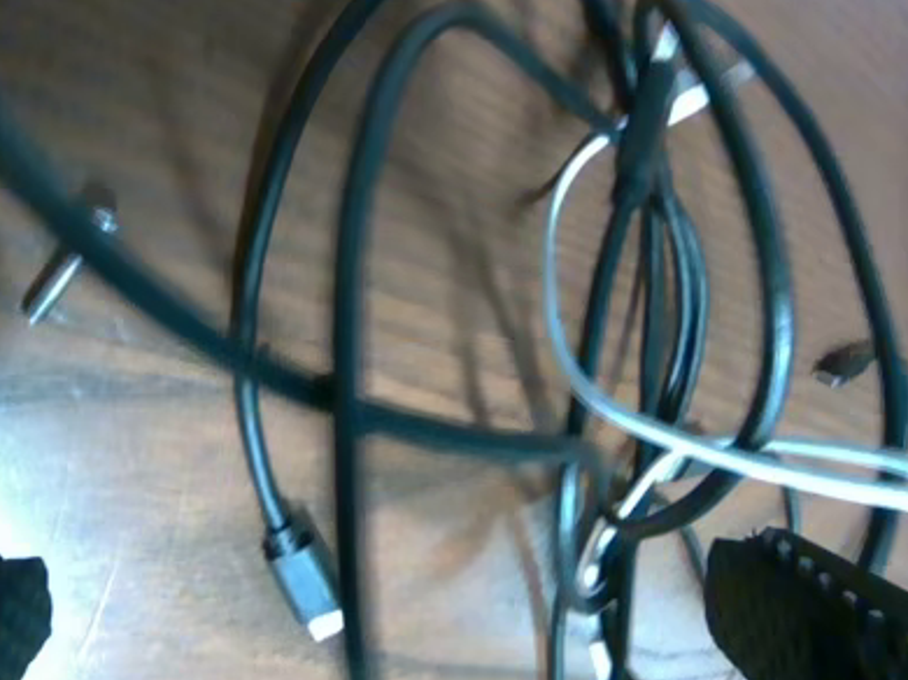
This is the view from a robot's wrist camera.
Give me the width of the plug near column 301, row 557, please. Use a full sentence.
The physical width of the plug near column 301, row 557 comes out to 1.2 cm.
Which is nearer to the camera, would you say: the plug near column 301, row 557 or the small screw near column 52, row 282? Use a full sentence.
In the comparison between the plug near column 301, row 557 and the small screw near column 52, row 282, the closer to the camera is the small screw.
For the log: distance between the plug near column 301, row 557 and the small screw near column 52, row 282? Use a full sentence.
Between the plug near column 301, row 557 and the small screw near column 52, row 282, the distance is 8.0 cm.
